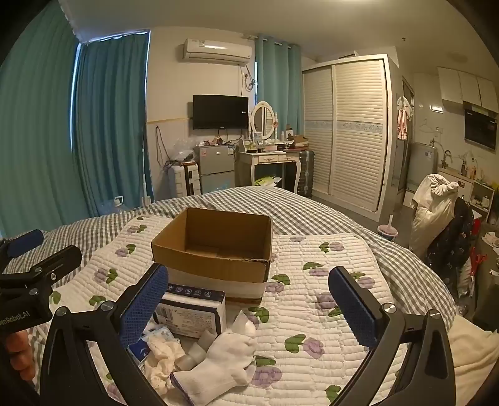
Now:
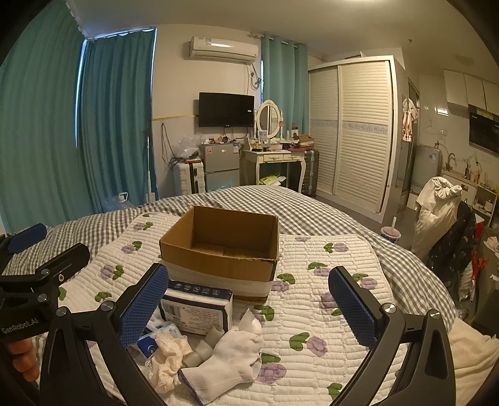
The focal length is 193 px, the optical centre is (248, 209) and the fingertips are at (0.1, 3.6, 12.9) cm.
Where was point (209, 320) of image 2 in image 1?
[201, 322]
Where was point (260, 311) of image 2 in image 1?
[255, 313]
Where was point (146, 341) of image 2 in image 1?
[138, 345]
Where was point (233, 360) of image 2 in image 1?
[226, 363]
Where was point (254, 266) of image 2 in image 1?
[246, 267]
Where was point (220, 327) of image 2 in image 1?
[213, 330]
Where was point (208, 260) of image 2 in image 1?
[201, 261]
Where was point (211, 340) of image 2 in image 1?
[204, 343]
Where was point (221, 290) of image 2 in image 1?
[214, 292]
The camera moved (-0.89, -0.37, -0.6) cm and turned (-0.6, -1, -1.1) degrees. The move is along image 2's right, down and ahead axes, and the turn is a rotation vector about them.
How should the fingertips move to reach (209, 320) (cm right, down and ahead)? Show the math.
Same point in image 1: (201, 322)
Lens distortion: too large to triangulate
Depth by eye ≈ 24.9 cm
Right of the camera ≈ -5.9 cm
Down from the camera ≈ 16.5 cm
From the fingertips = (right, down, depth) − fingertips = (-5.9, 16.5, 24.9) − (0.1, 3.6, 12.9) = (-6.0, 12.9, 12.0) cm
Between the fingers? no
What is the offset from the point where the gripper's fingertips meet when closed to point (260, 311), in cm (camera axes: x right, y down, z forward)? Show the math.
Same point in image 1: (255, 313)
Lens distortion: too large to triangulate
Depth by eye ≈ 32.8 cm
Right of the camera ≈ 2.3 cm
Down from the camera ≈ 19.3 cm
From the fingertips = (right, down, depth) − fingertips = (2.3, 19.3, 32.8) − (0.1, 3.6, 12.9) = (2.2, 15.7, 19.9) cm
Between the fingers? no
